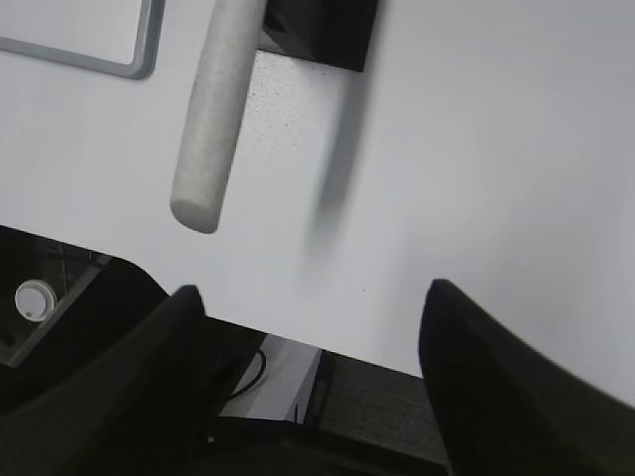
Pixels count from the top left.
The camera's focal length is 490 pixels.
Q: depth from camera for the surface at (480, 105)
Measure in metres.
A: 0.302 m.
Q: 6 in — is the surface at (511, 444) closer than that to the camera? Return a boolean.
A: True
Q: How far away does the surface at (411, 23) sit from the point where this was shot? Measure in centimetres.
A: 30.1 cm.
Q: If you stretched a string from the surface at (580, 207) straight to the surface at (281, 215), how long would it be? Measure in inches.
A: 7.4 in.
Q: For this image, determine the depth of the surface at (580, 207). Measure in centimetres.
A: 30.2 cm.
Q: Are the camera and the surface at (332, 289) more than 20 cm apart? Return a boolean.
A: True
